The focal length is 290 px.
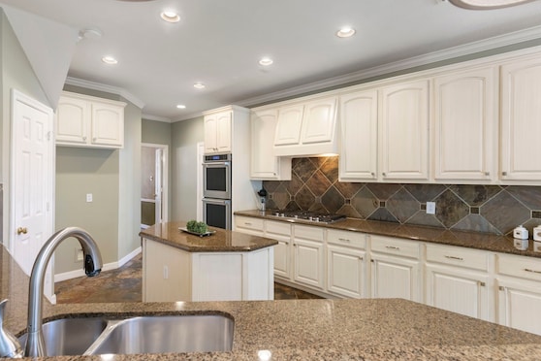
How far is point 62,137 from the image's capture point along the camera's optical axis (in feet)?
11.3

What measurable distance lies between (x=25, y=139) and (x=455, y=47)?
3.94 meters

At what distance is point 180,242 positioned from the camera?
2.31 metres

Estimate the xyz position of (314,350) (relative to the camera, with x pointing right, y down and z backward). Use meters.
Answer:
(0.08, 0.31, -0.56)

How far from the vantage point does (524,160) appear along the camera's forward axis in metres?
2.44

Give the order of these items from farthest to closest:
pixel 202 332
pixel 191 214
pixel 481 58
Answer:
1. pixel 191 214
2. pixel 481 58
3. pixel 202 332

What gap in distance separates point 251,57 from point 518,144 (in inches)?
98.2

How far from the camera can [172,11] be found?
2.17m

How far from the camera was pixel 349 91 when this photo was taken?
11.2 ft

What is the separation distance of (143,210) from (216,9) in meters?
6.12

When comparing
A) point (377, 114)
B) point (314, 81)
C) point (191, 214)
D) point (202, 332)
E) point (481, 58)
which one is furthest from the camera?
point (191, 214)

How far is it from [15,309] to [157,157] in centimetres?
589

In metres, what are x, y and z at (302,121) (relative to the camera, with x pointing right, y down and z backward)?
(0.41, -0.76, -3.81)

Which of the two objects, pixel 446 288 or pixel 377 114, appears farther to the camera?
pixel 377 114

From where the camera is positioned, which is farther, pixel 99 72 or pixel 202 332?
pixel 99 72

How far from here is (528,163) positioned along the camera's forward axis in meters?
2.42

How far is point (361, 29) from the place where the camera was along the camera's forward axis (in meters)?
2.54

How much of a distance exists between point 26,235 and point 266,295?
209 centimetres

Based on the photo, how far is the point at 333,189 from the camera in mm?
3907

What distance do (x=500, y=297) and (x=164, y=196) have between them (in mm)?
5542

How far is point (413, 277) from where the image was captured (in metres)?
2.77

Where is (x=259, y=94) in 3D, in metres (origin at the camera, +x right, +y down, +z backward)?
(-0.18, -1.33, -4.52)

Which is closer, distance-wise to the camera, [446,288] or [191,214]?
[446,288]
